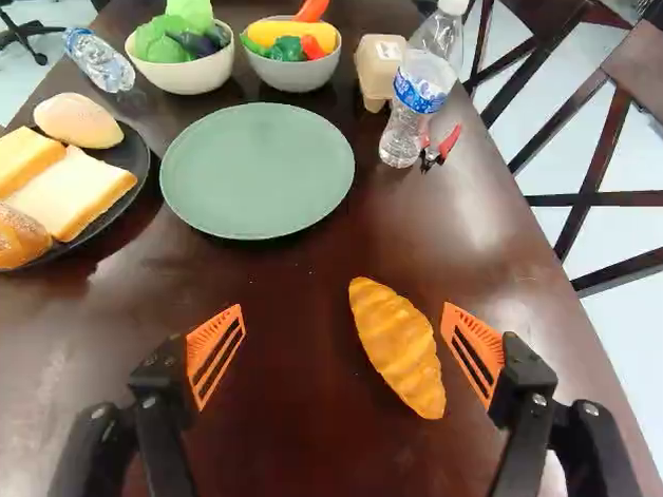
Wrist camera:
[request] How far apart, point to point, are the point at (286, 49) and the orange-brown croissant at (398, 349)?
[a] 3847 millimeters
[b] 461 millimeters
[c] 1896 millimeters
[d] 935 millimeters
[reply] b
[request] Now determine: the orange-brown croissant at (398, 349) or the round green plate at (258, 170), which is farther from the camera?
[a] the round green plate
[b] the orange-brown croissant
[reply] a
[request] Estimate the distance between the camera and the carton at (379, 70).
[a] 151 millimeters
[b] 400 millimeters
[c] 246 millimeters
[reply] b
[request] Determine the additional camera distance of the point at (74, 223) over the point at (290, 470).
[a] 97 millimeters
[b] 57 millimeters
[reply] a
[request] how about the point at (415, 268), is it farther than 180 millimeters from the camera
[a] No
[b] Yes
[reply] b
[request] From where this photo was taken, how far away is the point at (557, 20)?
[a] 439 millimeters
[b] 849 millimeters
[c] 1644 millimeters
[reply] a
